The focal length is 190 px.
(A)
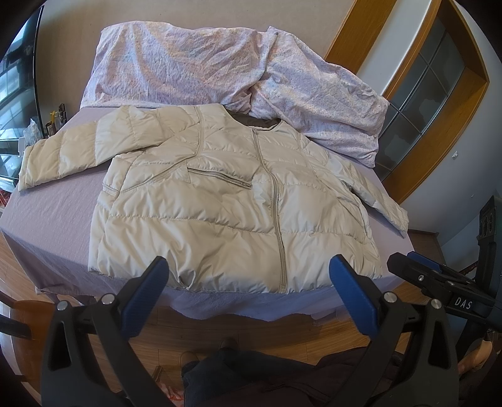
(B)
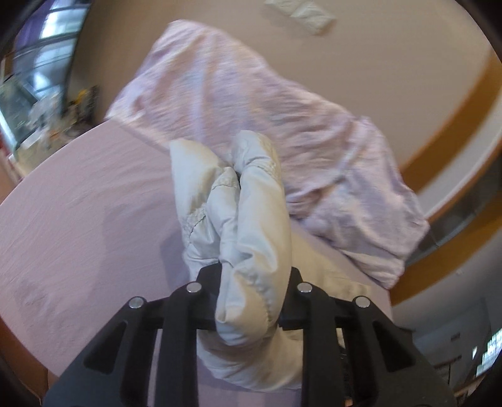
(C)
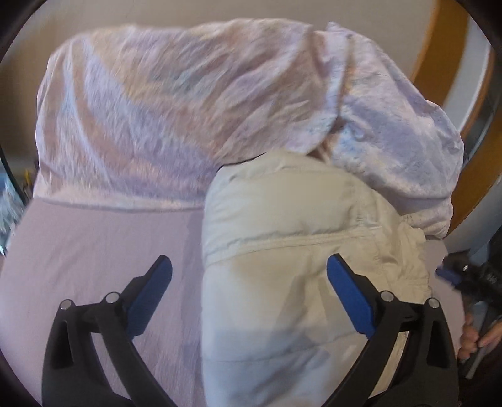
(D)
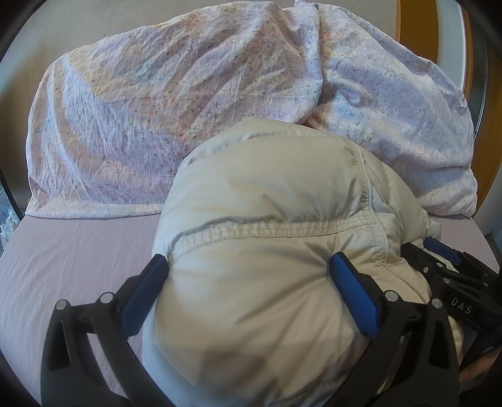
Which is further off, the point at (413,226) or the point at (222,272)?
the point at (413,226)
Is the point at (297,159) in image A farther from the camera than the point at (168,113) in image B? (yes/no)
yes
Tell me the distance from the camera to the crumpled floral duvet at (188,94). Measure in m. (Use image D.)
0.188m
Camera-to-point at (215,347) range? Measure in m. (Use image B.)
0.074m
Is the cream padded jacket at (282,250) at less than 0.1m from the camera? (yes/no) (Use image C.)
no
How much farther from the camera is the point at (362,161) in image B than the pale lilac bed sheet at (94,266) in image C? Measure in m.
0.279m
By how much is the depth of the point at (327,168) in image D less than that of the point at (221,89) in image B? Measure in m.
0.243m
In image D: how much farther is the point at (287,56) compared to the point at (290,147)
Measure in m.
0.080m
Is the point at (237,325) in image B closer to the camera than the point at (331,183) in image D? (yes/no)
yes
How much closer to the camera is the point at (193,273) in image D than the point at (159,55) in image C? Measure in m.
0.080m
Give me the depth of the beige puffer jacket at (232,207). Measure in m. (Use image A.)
0.305m
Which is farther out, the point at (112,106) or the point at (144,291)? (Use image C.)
the point at (112,106)
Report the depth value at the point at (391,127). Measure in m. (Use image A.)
1.137m
